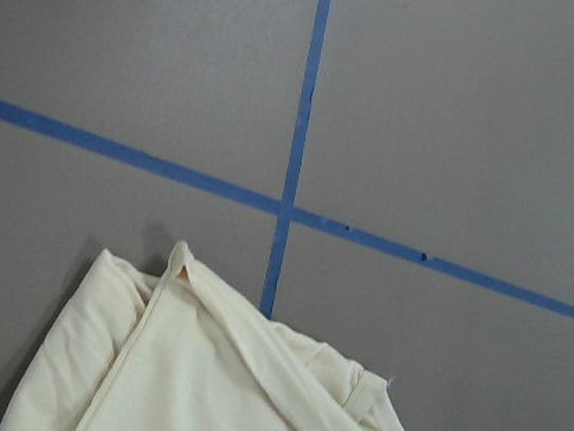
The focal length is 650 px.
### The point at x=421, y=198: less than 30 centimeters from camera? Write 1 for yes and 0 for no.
0

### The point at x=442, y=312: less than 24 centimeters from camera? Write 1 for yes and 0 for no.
0

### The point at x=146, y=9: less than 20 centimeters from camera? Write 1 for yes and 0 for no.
0

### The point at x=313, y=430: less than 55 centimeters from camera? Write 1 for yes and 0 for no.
1

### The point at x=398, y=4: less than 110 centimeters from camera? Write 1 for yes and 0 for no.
1

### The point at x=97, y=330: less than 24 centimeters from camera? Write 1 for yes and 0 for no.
0

